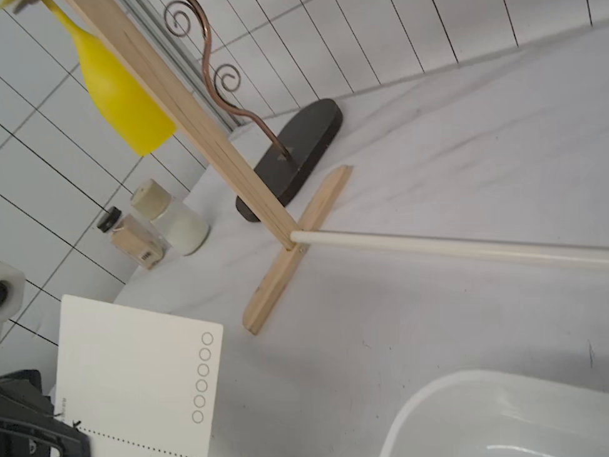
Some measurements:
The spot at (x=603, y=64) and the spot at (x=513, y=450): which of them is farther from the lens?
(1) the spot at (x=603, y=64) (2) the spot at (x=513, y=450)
1
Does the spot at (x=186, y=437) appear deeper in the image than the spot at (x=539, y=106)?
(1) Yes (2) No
2
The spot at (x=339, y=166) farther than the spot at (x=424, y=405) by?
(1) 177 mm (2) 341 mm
2
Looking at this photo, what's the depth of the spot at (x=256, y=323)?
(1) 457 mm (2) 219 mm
1
